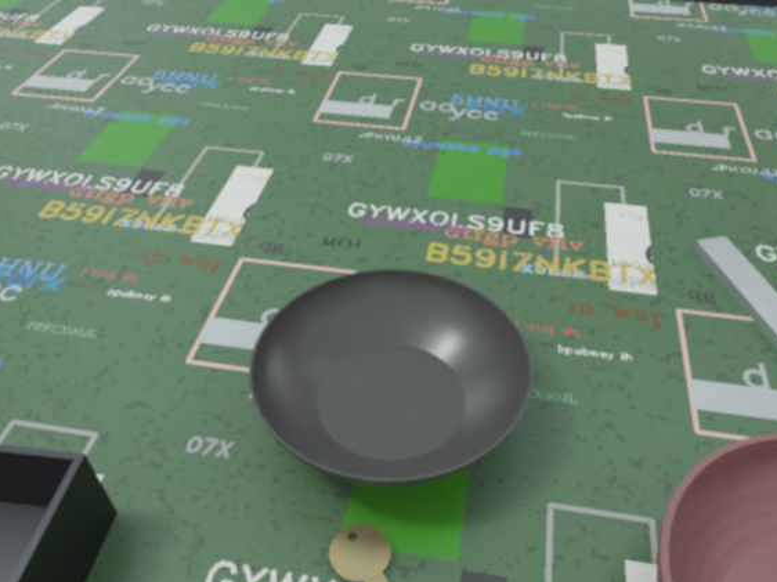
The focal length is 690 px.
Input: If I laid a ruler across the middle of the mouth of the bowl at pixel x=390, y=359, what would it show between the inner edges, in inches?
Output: 5 inches
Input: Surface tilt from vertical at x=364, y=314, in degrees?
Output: 52 deg
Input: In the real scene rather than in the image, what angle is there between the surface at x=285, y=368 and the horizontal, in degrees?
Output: 40 deg
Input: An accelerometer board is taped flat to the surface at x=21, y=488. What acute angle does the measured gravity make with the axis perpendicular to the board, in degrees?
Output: 90 deg
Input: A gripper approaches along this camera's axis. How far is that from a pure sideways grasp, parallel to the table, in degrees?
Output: 42 deg
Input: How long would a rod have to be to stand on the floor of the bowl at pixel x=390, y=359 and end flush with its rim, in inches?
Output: 1 inch
